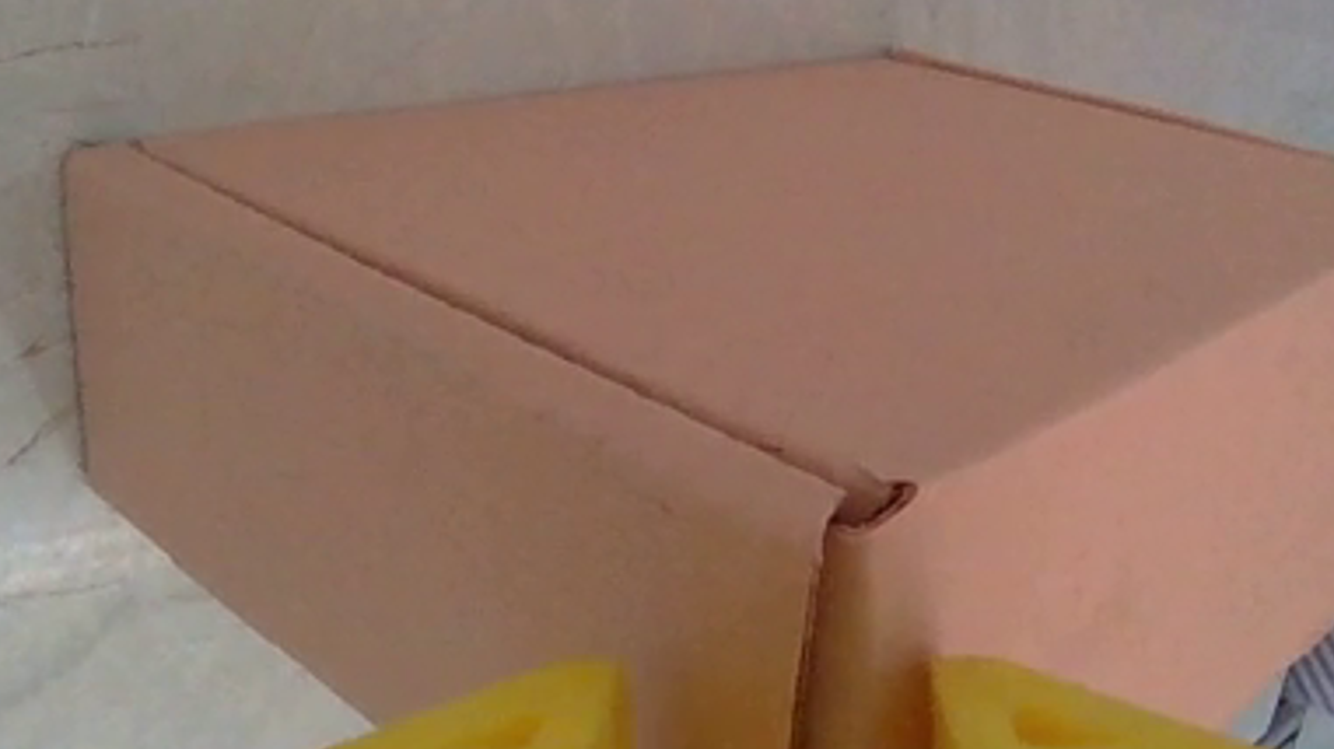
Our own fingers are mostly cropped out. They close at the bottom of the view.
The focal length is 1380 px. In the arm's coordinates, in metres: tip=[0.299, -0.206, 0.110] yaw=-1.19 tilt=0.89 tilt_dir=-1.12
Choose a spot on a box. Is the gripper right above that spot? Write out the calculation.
Box: at (765, 390)
Where the gripper would land: (755, 723)
Offset right in the image ≈ 0.012 m
Offset up in the image ≈ 0.018 m
Image right, in the arm's axes = (cos(yaw), sin(yaw)) = (cos(-1.19), sin(-1.19)) = (0.372, -0.928)
Image up, in the arm's axes = (-sin(yaw), cos(yaw)) = (0.928, 0.372)
Move = offset right × image right + offset up × image up = 0.012 × (0.372, -0.928) + 0.018 × (0.928, 0.372) = (0.021, -0.004) m
Target = tip + move = (0.299, -0.206) + (0.021, -0.004) = (0.320, -0.210) m
Distance to move = √(0.021² + (-0.004)²) = 0.021 m
Lined up (within 0.02 m)? 0.021 ≥ 0.02, so no
